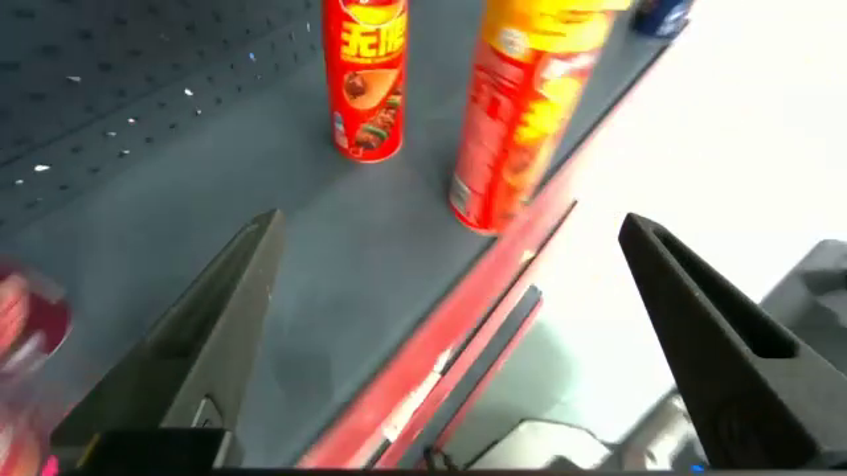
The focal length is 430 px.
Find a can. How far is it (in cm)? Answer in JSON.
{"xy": [365, 33], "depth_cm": 28.3}
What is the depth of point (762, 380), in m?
0.071
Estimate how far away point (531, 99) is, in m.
0.243
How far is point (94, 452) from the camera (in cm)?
5.9
